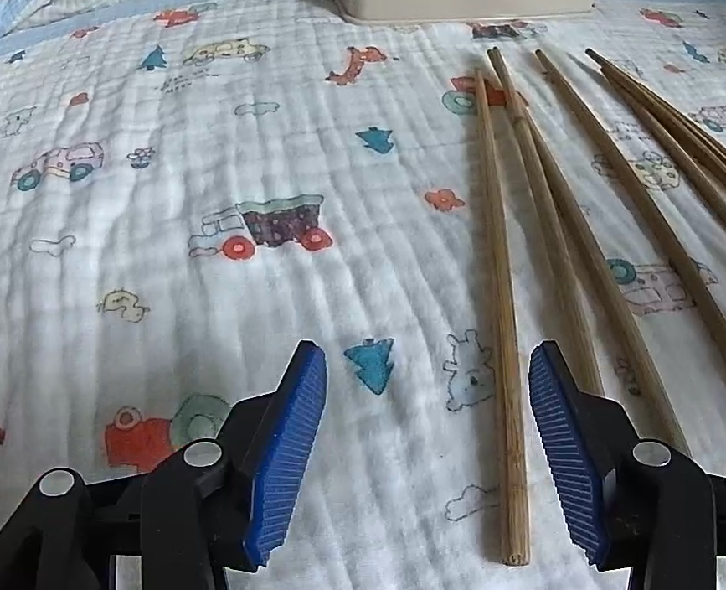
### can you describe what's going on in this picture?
a black gripper with blue ridged pads is open around the end of a thin stick. more sticks like it are spread out to the right, and there's a pale object at the top edge. the cloth underneath is white with little trucks, trees and animals on it.

### Which has more distance from the camera: pixel <395, 546> or pixel <218, 103>?
pixel <218, 103>

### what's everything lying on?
it's all on a light, crinkly fabric with a kids' style print.

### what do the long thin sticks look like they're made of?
they look like bamboo or wood.

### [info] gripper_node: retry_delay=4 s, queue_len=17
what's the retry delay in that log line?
the retry delay is 4 s.

